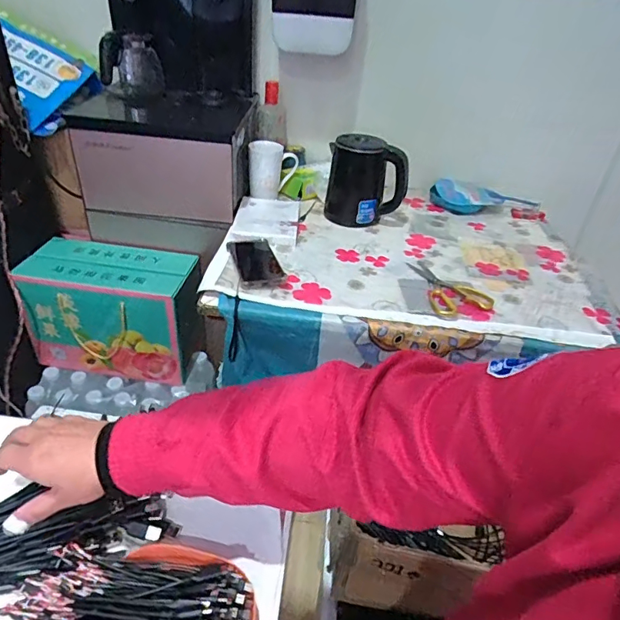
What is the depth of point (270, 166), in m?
1.060
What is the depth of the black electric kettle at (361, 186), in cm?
104.2
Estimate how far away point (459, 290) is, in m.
0.866
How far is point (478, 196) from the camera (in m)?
1.157
